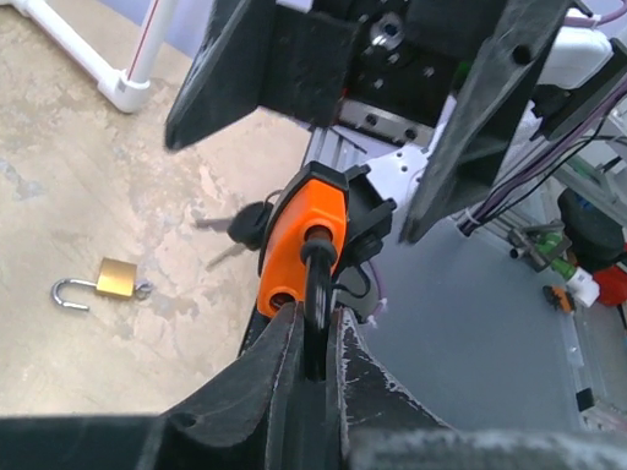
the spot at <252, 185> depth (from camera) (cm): 68.6
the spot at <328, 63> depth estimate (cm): 23.7
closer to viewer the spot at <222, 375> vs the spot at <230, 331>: spot at <222, 375>
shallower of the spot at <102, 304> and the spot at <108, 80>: spot at <102, 304>
